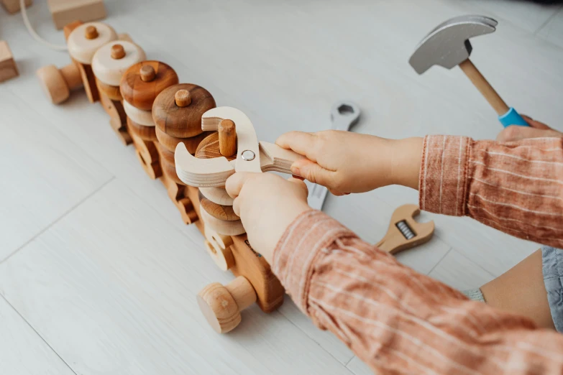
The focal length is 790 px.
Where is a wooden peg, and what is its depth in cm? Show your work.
Position in the image: (226, 303)
Edges: (206, 318), (250, 284)
Size in pixels = sqrt((250 - 206)^2 + (318 - 284)^2) = 56 px
Actual size: about 4.6 cm
Distance = focal length * actual size / size in pixels = 790 * 4.6 / 56 = 64.9 cm
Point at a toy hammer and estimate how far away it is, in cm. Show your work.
Position in the image: (459, 53)
Edges: (436, 27), (520, 125)
Size in pixels = sqrt((520 - 436)^2 + (125 - 27)^2) = 129 px
Actual size: about 11.6 cm
Distance = focal length * actual size / size in pixels = 790 * 11.6 / 129 = 71.0 cm
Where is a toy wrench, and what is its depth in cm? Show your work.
Position in the image: (244, 153)
Edges: (175, 160), (302, 156)
Size in pixels = sqrt((302 - 175)^2 + (160 - 156)^2) = 127 px
Actual size: about 9.2 cm
Distance = focal length * actual size / size in pixels = 790 * 9.2 / 127 = 57.2 cm
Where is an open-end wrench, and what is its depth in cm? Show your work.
Position in the image: (339, 123)
Edges: (313, 207), (349, 101)
Size in pixels = sqrt((349 - 313)^2 + (207 - 101)^2) = 112 px
Actual size: about 11.3 cm
Distance = focal length * actual size / size in pixels = 790 * 11.3 / 112 = 79.7 cm
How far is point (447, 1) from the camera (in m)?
0.95
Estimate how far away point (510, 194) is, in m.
0.54
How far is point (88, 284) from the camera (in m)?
0.69
